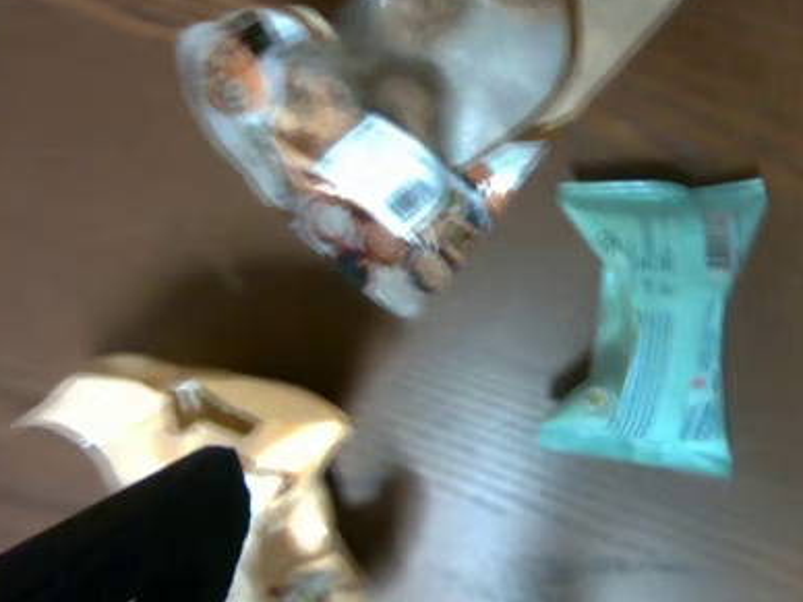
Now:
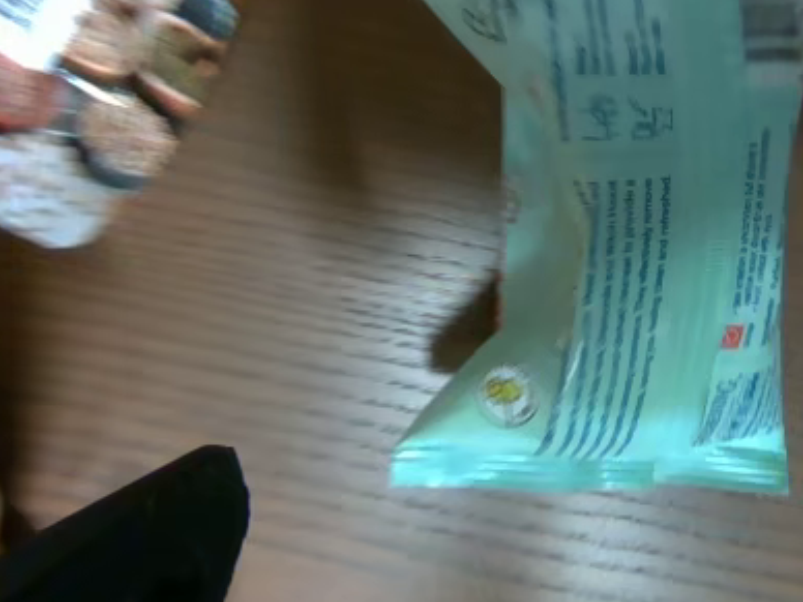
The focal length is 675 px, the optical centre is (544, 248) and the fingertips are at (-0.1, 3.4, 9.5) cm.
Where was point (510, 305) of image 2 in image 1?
[598, 362]
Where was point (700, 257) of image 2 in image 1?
[684, 347]
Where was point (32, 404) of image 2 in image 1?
[349, 397]
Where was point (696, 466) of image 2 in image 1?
[682, 459]
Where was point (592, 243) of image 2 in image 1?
[639, 336]
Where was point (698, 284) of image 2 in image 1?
[683, 358]
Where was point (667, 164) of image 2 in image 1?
[672, 307]
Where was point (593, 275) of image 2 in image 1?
[638, 350]
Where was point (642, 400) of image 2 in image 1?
[654, 407]
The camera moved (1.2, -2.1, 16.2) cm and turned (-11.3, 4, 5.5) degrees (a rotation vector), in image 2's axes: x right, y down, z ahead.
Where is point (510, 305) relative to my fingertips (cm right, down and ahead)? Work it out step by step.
Same point in image 1: (598, 362)
Lens distortion: small
Without the rotation = (598, 362) rotated by (11.3, -4, -5.5) degrees = (554, 224)
Disparity in y = 224 - 305 = -81 px
Pixels from centre = 224 - 248 = -24 px
Depth = (focal length · move down - pixels from centre · move ahead) / disparity = (675 · (-2.1) - (-24) · 16.2) / (-81) = (-1417.5 - (-388.8)) / (-81) = -1028.7 / (-81) = 12.7 cm
Right of the camera = (x - centre x) · depth / focal length = (510 - 544) · 12.7 / 675 = -0.6 cm
Down from the camera = (y - centre y) · depth / focal length = (305 - 248) · 12.7 / 675 = 1.1 cm
Offset = (right, down, depth) - fingertips = (-0.6, 1.1, 12.7) - (-0.1, 3.4, 9.5) = (-0.5, -2.3, 3.2) cm
Would the fingertips close on that exact spot? no
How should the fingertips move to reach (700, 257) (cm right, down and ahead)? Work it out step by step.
Same point in image 1: (684, 347)
Lens distortion: small
Without the rotation = (684, 347) rotated by (11.3, -4, -5.5) degrees = (637, 202)
Disparity in x = 637 - 700 = -63 px
Pixels from centre = 637 - 544 = 93 px
Depth = (focal length · move right - pixels from centre · move ahead) / disparity = (675 · 1.2 - 93 · 16.2) / (-63) = (810 - 1506.6) / (-63) = -696.6 / (-63) = 11.1 cm
Right of the camera = (x - centre x) · depth / focal length = (700 - 544) · 11.1 / 675 = 2.6 cm
Down from the camera = (y - centre y) · depth / focal length = (257 - 248) · 11.1 / 675 = 0.1 cm
Offset = (right, down, depth) - fingertips = (2.6, 0.1, 11.1) - (-0.1, 3.4, 9.5) = (2.7, -3.3, 1.6) cm
Would the fingertips close on that exact spot? no
